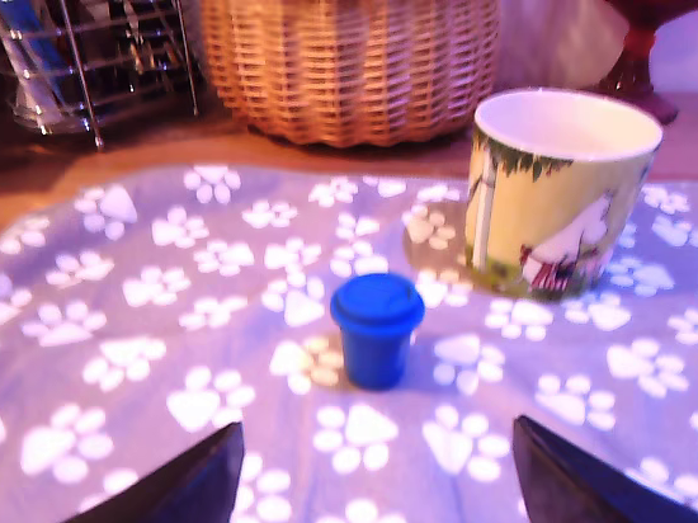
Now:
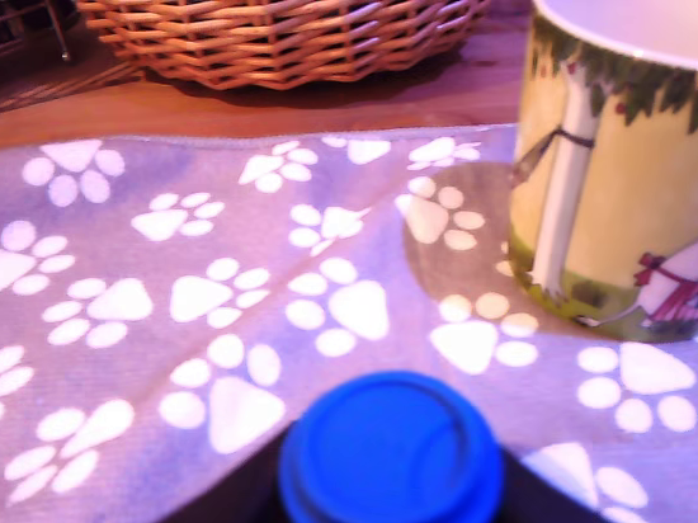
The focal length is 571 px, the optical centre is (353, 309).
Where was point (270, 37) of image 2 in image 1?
[337, 114]
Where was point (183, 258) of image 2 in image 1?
[272, 237]
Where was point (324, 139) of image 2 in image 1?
[364, 179]
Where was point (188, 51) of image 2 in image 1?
[283, 118]
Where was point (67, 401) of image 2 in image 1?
[209, 296]
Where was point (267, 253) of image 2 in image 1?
[321, 238]
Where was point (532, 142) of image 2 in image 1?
[471, 186]
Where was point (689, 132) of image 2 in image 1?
[533, 182]
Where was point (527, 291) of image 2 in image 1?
[471, 272]
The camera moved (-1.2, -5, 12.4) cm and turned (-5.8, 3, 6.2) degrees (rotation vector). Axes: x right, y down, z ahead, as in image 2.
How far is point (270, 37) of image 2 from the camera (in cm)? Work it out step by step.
Match in image 1: (337, 114)
Lens distortion: small
With the camera's turn undone = (337, 114) rotated by (5.8, -3, -6.2) degrees = (281, 51)
Shift in y = 51 − 37 = 14 px
Pixels from centre = 51 − 309 = -258 px
Depth = (focal length × move down − pixels from centre × move ahead) / shift = (571 × (-5) − (-258) × 12.4) / 14 = (-2855 − (-3199.2)) / 14 = 344.2 / 14 = 24.6 cm
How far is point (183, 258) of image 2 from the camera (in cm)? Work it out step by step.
Match in image 1: (272, 237)
Lens distortion: small
With the camera's turn undone = (272, 237) rotated by (5.8, -3, -6.2) degrees = (229, 188)
Shift in y = 188 − 258 = -70 px
Pixels from centre = 188 − 309 = -121 px
Depth = (focal length × move down − pixels from centre × move ahead) / shift = (571 × (-5) − (-121) × 12.4) / (-70) = (-2855 − (-1500.4)) / (-70) = -1354.6 / (-70) = 19.4 cm
